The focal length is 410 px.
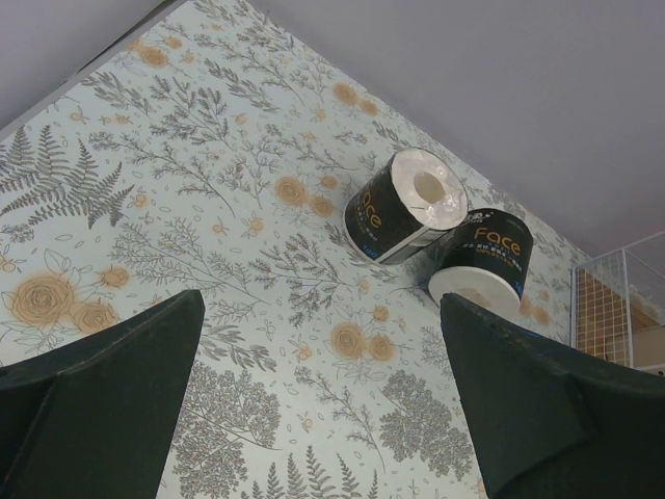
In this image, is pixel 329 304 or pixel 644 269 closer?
pixel 329 304

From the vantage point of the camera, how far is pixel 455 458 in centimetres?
43.1

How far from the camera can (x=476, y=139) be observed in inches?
24.79

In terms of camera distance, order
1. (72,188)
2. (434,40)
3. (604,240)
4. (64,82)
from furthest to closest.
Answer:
1. (604,240)
2. (434,40)
3. (64,82)
4. (72,188)

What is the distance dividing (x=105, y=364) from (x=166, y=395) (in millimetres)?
37

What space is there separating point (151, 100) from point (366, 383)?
38.3 centimetres

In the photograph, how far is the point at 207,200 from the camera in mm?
426

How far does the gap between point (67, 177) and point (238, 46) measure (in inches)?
11.24

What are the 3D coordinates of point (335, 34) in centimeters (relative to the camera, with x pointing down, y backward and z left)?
(-31.7, -58.7, -1.6)

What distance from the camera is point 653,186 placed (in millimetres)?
582

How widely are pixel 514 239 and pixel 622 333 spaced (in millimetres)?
285

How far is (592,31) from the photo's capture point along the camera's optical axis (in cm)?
47.2

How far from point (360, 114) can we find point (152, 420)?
541 millimetres

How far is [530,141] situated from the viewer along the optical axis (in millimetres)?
600

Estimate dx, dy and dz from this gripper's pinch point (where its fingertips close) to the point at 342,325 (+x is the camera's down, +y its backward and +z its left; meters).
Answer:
(0.059, -0.287, -0.021)

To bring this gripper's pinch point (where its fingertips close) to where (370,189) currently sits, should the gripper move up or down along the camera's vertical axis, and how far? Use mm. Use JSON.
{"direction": "up", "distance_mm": 86}

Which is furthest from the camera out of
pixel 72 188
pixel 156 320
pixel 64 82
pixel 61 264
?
pixel 64 82

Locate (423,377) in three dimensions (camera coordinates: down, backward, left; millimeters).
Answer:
(139, -454, -110)

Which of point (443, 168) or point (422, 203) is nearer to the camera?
point (422, 203)

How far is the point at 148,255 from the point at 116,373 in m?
0.314

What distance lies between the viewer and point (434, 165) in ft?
1.449

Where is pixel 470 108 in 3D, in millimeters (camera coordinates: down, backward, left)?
(-213, -596, -214)

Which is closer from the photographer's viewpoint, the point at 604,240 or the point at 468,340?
the point at 468,340

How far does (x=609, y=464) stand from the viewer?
6.4 centimetres

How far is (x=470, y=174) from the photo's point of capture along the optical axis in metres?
0.637

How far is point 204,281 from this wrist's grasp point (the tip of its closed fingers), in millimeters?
268

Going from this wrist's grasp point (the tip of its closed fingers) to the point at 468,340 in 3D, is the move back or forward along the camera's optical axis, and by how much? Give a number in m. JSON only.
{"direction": "back", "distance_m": 0.027}
